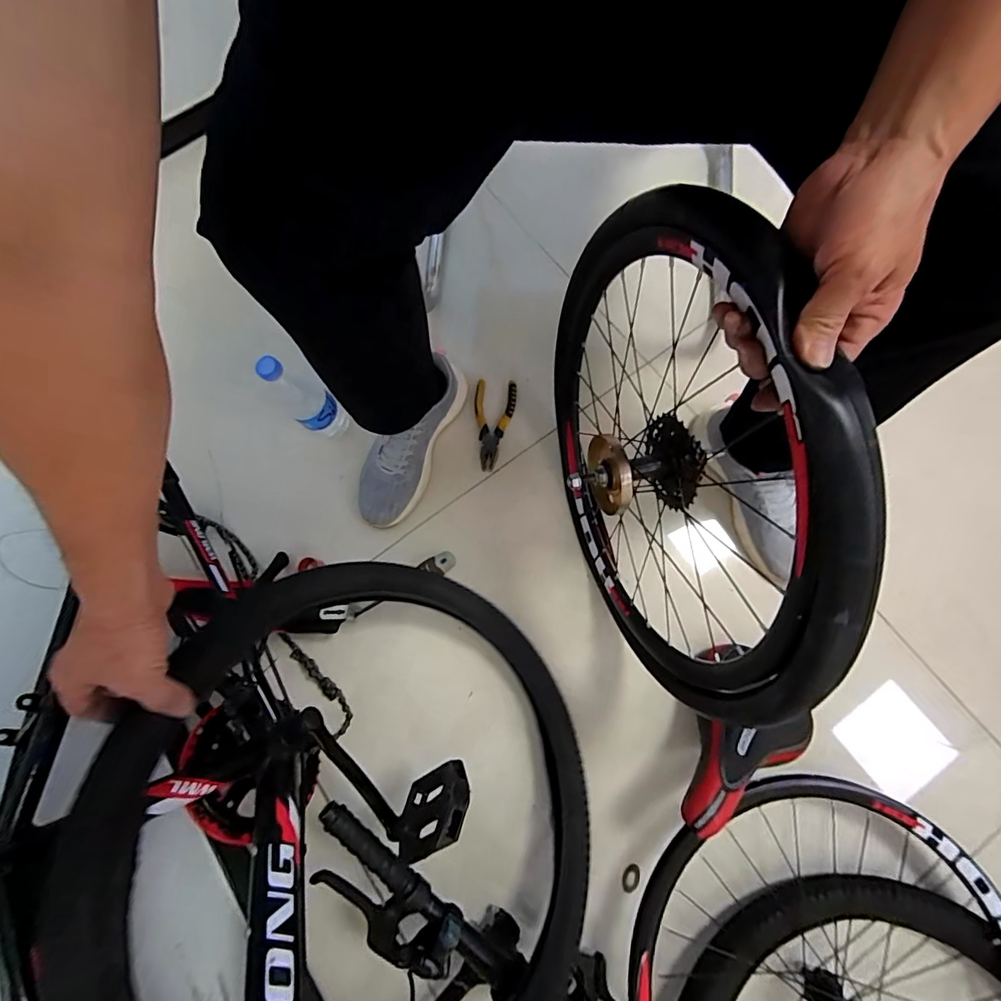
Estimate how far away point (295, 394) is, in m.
0.685
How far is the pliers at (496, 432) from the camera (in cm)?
81.1
